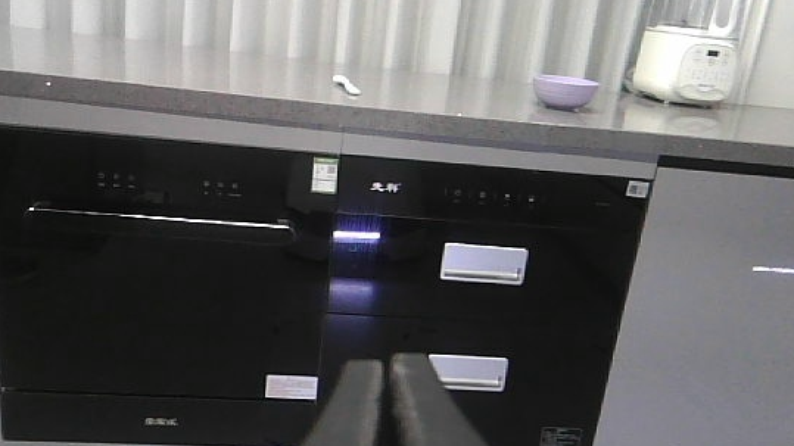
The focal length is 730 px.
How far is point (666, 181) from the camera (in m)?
1.348
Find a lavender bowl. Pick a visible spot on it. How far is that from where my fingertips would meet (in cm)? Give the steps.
Where the fingertips would meet: pixel (383, 404), depth: about 12.0 cm
Lavender bowl: pixel (564, 90), depth: about 142.1 cm
Ahead = object depth - fingertip depth = 142.1 - 12.0 = 130.1 cm
Right of the fingertips: about 35.3 cm
Down from the fingertips: about -28.5 cm
Distance = sqrt(ahead^2 + right^2 + down^2) = sqrt(130.1^2 + 35.3^2 + (-28.5)^2) = 137.8 cm
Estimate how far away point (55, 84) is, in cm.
118.2
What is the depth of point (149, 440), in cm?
141.9
